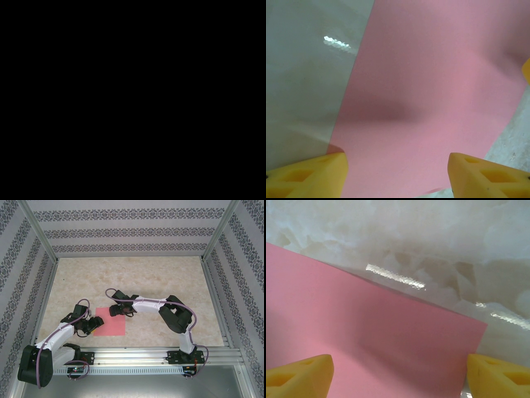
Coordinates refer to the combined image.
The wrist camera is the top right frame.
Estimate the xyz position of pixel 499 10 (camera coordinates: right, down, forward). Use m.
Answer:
(0.078, -0.067, 0.120)

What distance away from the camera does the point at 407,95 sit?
0.103 metres

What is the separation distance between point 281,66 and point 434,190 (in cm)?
17.1

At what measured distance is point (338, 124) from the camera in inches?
3.37

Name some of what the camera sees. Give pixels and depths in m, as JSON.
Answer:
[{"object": "pink sheet", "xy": [431, 82], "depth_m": 0.110}]

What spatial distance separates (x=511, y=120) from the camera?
21.1 centimetres

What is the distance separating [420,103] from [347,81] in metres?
0.053

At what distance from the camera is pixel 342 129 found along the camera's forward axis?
0.088 metres

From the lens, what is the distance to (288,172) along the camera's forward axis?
6.7cm

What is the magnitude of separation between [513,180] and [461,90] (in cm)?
7.9

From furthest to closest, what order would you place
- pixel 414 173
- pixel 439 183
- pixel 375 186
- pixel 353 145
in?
pixel 439 183, pixel 414 173, pixel 375 186, pixel 353 145

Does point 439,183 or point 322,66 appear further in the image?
point 439,183

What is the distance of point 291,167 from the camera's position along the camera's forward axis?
0.231ft

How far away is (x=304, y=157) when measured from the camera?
8.2cm

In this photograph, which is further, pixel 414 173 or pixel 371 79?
pixel 414 173

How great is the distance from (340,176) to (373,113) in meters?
0.038

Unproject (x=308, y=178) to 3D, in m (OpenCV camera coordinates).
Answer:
(-0.033, 0.030, 0.062)

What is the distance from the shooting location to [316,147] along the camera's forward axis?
0.275 ft
